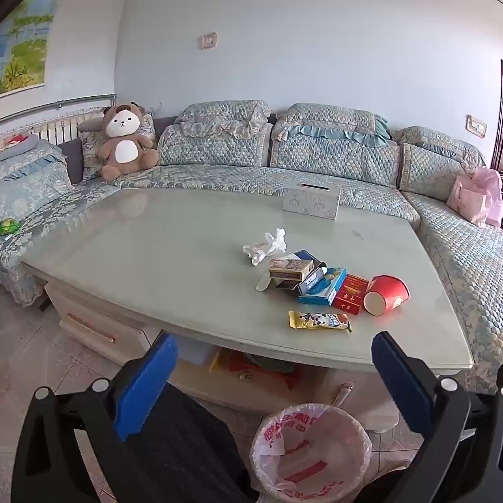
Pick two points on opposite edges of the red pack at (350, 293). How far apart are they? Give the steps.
Actual span: about 5.2 cm
Opposite edges: (339, 289), (363, 299)
Span in the image = sqrt((363 - 339)^2 + (299 - 289)^2) = 26 px
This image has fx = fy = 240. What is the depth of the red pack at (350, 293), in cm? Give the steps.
Distance = focal length * actual span / span in the image = 240 * 5.2 / 26 = 48.0 cm
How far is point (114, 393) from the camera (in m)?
0.063
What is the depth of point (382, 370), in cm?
9.7
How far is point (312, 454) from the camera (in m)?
0.561
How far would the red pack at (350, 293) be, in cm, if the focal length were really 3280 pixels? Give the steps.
Distance = focal length * actual span / span in the image = 3280 * 5.2 / 26 = 656.0 cm
